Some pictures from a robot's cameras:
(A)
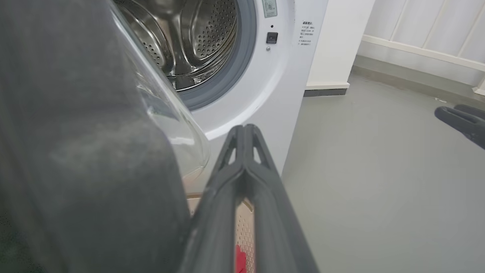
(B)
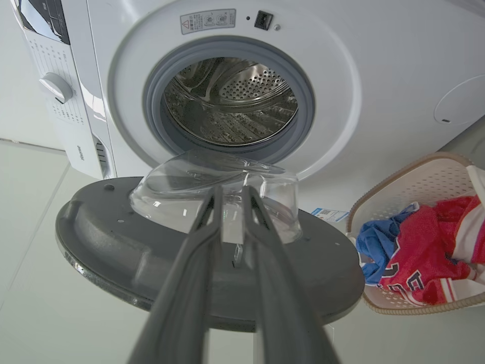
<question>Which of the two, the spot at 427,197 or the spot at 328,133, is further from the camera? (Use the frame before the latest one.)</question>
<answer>the spot at 328,133</answer>
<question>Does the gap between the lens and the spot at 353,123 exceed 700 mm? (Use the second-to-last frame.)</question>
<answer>yes</answer>
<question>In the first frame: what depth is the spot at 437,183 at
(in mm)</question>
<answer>883 mm</answer>
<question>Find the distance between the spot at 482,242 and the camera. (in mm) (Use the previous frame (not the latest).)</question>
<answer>698 mm</answer>
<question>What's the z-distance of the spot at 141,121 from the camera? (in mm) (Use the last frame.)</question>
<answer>501 mm</answer>
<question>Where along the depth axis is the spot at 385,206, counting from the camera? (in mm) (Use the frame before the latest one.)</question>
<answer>782 mm</answer>
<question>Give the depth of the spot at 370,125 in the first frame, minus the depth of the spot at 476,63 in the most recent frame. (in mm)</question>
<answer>769 mm</answer>
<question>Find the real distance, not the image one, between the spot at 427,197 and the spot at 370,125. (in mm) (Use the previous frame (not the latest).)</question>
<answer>423 mm</answer>
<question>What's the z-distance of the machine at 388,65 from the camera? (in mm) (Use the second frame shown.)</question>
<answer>390 mm</answer>
